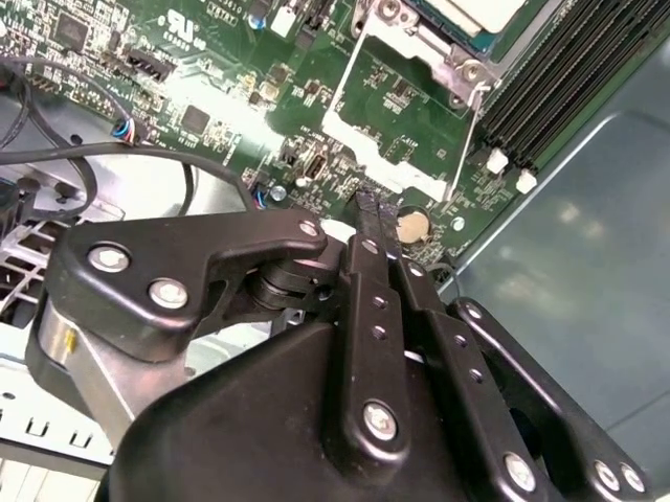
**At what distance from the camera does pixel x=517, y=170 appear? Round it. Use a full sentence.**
The z-distance from the camera to pixel x=517, y=170 is 8 inches.

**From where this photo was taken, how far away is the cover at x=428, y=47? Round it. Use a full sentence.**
The camera depth at the cover at x=428, y=47 is 7 inches.

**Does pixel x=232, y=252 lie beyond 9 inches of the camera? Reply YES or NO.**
NO

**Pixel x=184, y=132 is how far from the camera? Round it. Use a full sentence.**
From the viewpoint of this photo, pixel x=184, y=132 is 8 inches away.

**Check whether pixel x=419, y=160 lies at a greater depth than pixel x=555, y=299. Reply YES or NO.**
YES

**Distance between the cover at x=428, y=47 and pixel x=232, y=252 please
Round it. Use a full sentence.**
A string stretched from the cover at x=428, y=47 to pixel x=232, y=252 would measure 5 inches.

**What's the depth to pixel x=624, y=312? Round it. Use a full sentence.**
The z-distance from the camera to pixel x=624, y=312 is 6 inches.

